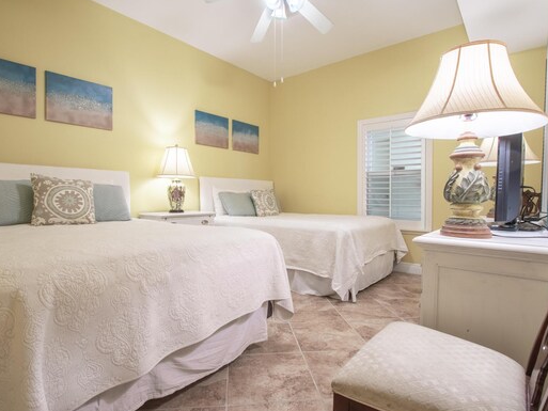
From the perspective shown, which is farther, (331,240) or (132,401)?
(331,240)

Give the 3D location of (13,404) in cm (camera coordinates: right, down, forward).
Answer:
(-70, 54, 84)

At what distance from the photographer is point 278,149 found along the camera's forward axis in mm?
4873

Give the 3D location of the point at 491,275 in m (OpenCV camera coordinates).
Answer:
(0.75, 0.24, 1.02)

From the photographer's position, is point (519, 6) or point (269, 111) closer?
point (519, 6)

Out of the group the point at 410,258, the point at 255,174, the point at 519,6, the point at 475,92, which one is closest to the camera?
the point at 475,92

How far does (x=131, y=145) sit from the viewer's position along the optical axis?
3343 mm

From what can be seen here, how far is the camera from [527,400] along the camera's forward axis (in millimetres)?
762

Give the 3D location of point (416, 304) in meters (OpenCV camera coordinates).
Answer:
(1.23, 0.86, 2.58)

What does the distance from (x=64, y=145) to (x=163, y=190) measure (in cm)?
107

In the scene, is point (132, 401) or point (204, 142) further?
point (204, 142)

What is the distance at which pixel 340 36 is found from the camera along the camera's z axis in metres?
3.57

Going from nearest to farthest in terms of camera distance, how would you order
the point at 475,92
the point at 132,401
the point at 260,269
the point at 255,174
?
the point at 475,92, the point at 132,401, the point at 260,269, the point at 255,174

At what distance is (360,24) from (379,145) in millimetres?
1395

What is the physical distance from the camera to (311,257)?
2821mm

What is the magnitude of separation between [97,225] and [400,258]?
3.13 metres

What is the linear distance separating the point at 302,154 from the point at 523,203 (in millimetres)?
3084

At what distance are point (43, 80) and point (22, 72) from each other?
5.6 inches

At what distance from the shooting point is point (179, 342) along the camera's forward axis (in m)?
1.31

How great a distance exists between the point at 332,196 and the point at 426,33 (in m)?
2.22

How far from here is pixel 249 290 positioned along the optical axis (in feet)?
5.39

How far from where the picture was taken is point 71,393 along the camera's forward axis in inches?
39.0

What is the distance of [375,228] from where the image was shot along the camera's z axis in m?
3.09
